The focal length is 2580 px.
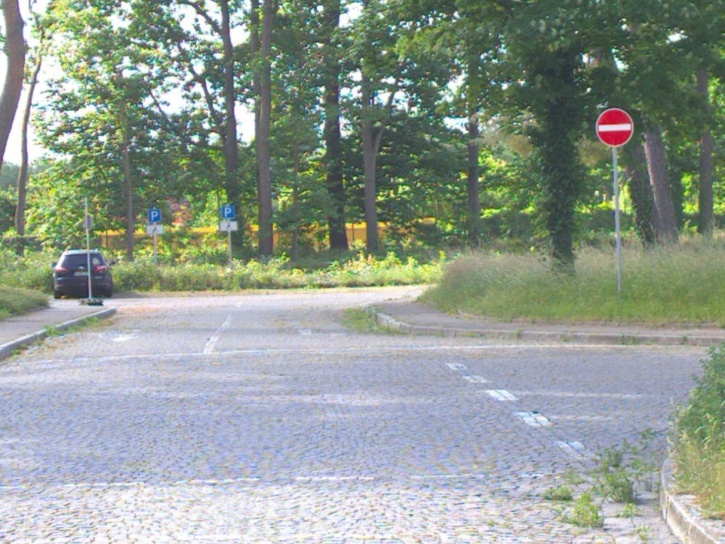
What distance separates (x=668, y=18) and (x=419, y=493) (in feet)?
91.7

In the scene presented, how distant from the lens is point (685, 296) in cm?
3942

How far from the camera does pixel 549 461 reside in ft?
56.2

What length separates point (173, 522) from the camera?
13851mm

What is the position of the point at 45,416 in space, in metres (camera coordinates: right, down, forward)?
(-2.74, 1.25, 22.30)

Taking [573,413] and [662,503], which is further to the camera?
[573,413]

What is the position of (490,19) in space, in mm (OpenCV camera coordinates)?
(2304, -4513, 46639)

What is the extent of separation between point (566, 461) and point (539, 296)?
90.7 ft

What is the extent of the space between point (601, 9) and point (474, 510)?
2856 cm

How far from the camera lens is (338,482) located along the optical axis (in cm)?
1579

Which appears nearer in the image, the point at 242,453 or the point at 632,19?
the point at 242,453

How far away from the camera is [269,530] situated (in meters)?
13.4

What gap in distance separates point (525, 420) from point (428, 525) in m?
7.11

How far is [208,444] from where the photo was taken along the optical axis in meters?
18.7

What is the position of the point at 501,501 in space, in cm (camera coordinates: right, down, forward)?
(79, 130, 1476)

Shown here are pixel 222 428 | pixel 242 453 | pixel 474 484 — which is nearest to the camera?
pixel 474 484

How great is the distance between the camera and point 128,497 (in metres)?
15.3

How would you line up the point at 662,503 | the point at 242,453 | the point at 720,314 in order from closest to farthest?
the point at 662,503, the point at 242,453, the point at 720,314

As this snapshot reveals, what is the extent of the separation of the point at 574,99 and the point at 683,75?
7.93 ft

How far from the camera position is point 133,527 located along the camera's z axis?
1355cm

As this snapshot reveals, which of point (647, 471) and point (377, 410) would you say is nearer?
point (647, 471)

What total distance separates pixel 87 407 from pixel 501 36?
21.5m

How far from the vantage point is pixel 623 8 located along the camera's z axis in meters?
42.2
